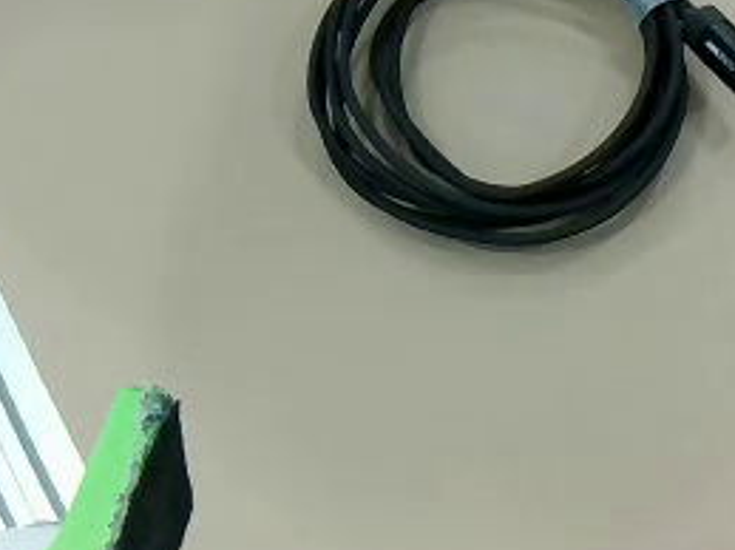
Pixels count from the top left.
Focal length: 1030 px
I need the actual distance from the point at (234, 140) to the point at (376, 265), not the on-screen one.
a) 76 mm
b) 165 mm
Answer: a
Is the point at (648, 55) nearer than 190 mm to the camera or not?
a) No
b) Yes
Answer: a
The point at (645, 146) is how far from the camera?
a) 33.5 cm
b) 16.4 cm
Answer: a
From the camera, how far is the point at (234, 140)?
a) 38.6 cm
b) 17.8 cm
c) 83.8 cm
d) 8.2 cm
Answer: a
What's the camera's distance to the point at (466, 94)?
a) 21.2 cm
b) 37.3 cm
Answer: b
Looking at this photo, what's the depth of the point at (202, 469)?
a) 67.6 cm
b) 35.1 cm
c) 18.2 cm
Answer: b
